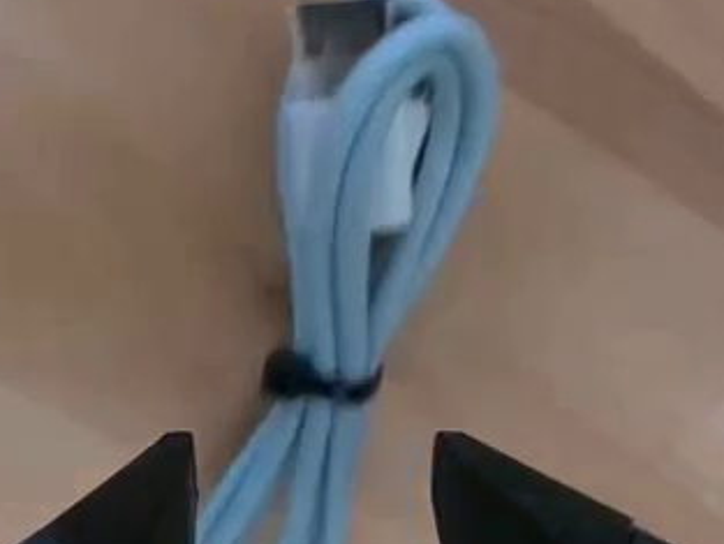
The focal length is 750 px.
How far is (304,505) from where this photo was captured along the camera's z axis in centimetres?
11.7

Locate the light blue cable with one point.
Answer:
(345, 306)

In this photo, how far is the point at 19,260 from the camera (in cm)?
10.6

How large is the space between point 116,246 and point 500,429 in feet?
0.229

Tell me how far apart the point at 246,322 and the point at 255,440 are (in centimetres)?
1.9

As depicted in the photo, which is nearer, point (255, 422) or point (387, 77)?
point (387, 77)

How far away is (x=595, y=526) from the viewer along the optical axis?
0.254 ft

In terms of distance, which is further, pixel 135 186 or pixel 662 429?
pixel 662 429

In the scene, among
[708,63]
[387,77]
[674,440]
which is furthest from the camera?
[674,440]

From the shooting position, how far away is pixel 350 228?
9.9cm

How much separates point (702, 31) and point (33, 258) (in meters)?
0.099

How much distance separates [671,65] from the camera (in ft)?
0.372

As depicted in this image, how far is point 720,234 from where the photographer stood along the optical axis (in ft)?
0.404

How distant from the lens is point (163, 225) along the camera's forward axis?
0.355 ft

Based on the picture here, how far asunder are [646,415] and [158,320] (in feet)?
0.271

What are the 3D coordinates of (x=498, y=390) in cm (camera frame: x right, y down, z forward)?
(2.2, 2.0, 12.6)

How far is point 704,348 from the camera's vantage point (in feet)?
0.424

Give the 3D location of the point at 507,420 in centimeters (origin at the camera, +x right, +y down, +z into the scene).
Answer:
(2.4, 2.5, 12.8)
